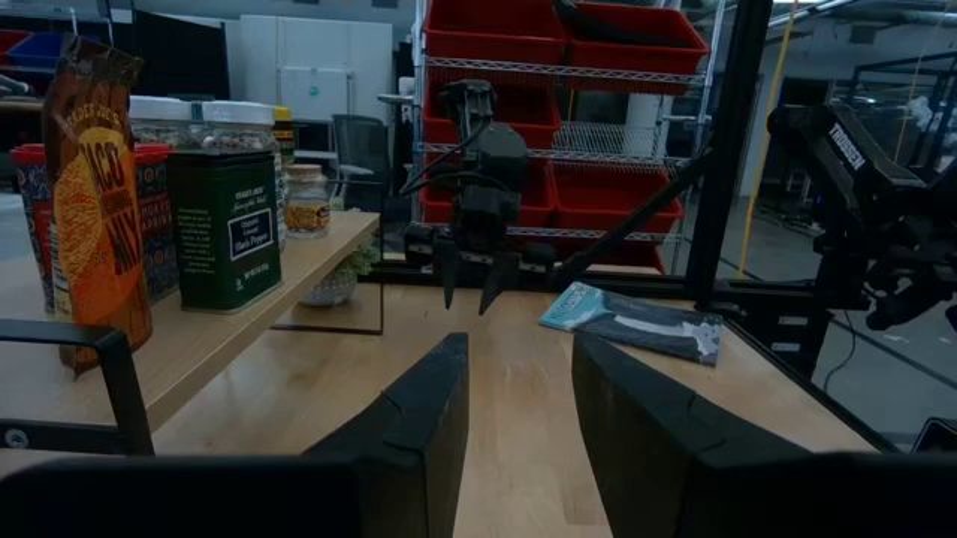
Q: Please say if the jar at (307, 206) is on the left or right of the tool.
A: left
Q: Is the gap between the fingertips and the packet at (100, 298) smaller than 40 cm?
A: Yes.
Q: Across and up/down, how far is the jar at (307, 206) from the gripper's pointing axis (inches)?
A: 6.2 left, 1.2 down
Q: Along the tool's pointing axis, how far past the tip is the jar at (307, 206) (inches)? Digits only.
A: 11.9
